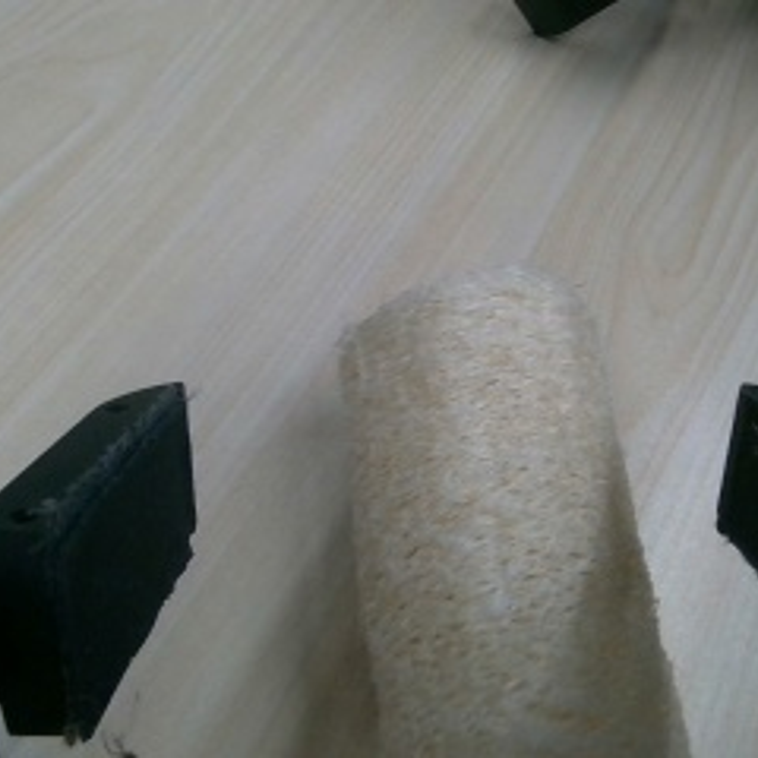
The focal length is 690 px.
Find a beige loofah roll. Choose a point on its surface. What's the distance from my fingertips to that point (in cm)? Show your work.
Where the fingertips would meet: pixel (456, 424), depth ≈ 11.4 cm
Beige loofah roll: pixel (506, 592), depth ≈ 9.6 cm
Ahead = object depth − fingertip depth = 9.6 − 11.4 = -1.8 cm
Right of the fingertips ≈ 0.6 cm
Down from the fingertips ≈ 2.2 cm
Straight-line distance = √(ahead² + right² + down²) = √((-1.8)² + 0.6² + 2.2²) = 2.9 cm
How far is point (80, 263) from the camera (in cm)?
16.6
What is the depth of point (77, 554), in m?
0.066
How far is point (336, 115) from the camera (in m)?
0.196
